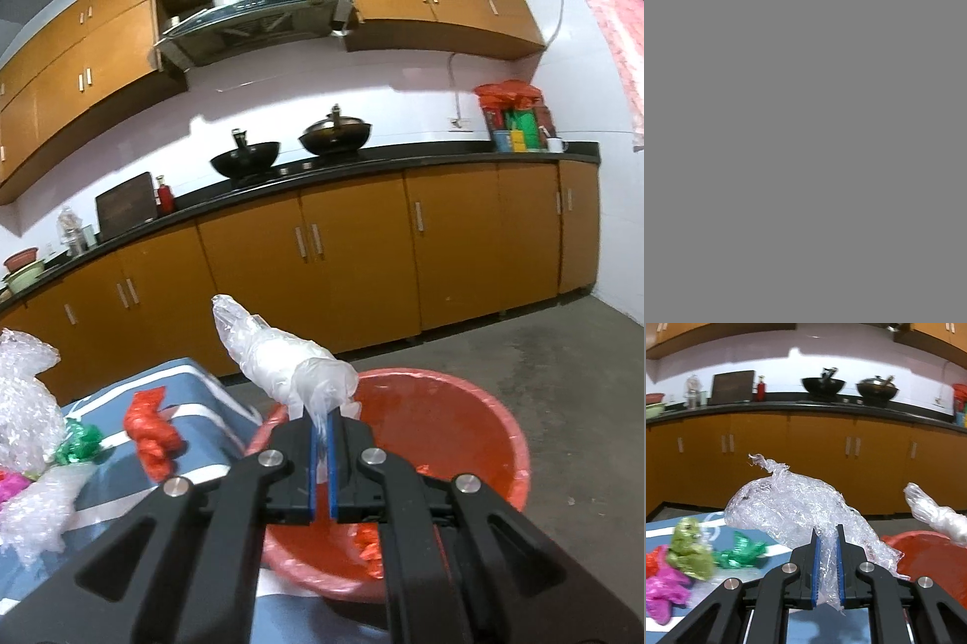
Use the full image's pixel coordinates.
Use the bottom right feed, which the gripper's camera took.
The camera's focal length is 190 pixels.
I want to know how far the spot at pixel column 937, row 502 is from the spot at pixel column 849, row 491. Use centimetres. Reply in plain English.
In the real scene, the spot at pixel column 937, row 502 and the spot at pixel column 849, row 491 are separated by 74.3 centimetres, point to point.

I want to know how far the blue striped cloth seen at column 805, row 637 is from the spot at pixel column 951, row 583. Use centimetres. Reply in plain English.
In the real scene, the blue striped cloth seen at column 805, row 637 and the spot at pixel column 951, row 583 are separated by 41.5 centimetres, point to point.

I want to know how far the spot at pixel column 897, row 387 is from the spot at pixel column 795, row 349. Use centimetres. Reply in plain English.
In the real scene, the spot at pixel column 897, row 387 and the spot at pixel column 795, row 349 are separated by 96.1 centimetres, point to point.

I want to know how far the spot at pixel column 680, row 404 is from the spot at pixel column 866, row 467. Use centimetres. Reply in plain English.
In the real scene, the spot at pixel column 680, row 404 and the spot at pixel column 866, row 467 are separated by 185.3 centimetres, point to point.

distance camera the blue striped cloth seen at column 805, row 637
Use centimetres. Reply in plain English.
The distance from the camera to the blue striped cloth seen at column 805, row 637 is 19.3 centimetres.

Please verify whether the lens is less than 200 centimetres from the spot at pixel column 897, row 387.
yes

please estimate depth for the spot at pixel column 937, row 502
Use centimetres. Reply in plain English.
In camera coordinates, the spot at pixel column 937, row 502 has a depth of 120.4 centimetres.

